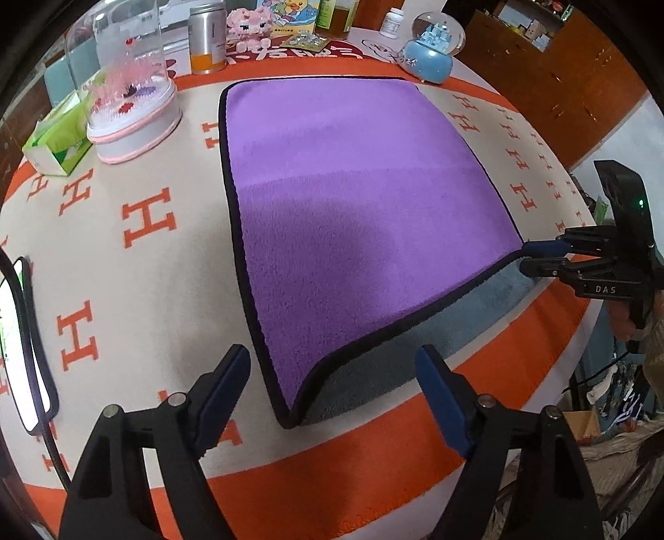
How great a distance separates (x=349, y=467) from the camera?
0.131 m

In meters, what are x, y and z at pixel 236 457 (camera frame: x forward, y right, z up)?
(0.120, -0.057, -0.106)

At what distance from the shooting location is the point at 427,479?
0.135 m

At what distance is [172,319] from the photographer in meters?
0.139

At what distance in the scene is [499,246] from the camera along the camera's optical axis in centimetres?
21.7

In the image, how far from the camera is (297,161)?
19.3 cm

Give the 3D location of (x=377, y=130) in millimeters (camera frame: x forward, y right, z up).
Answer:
(231, 49, 157)

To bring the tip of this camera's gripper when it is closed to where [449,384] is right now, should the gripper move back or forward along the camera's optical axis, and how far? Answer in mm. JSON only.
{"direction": "back", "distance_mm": 56}

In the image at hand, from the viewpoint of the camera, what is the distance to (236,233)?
16.3 cm

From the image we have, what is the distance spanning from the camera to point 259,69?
9.90 inches

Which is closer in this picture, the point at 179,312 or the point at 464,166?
the point at 179,312

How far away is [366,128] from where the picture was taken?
0.228 meters

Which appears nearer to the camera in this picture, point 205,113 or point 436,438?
point 436,438

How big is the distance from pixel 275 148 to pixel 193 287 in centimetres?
13.3

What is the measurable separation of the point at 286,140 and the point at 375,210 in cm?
10.2

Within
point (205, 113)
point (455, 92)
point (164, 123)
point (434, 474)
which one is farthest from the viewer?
point (455, 92)

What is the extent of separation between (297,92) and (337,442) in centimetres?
33.0

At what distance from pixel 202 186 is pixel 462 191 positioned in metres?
0.246

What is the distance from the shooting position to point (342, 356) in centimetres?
13.5

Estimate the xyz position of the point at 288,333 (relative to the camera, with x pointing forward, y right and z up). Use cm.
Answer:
(14.9, -2.5, -3.1)

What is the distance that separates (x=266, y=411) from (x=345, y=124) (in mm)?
257

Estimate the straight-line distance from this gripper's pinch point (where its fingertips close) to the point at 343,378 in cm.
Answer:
1.9

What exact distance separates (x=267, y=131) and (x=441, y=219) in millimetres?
177

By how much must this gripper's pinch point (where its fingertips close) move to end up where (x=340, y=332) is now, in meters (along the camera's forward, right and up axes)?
(0.026, 0.006, 0.003)

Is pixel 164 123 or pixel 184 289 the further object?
pixel 164 123

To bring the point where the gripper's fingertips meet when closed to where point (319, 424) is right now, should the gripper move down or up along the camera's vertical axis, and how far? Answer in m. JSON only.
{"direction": "down", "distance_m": 0.052}

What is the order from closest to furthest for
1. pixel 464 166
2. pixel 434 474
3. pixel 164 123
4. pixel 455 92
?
pixel 434 474
pixel 164 123
pixel 464 166
pixel 455 92
